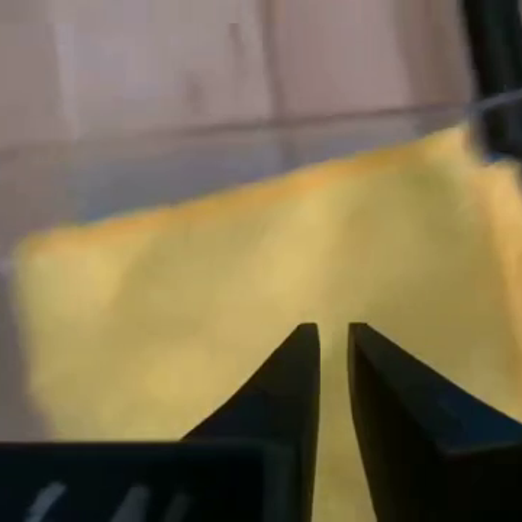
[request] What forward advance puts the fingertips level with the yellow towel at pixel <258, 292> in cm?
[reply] 6.6 centimeters.
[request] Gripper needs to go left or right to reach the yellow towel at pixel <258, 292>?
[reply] Left.
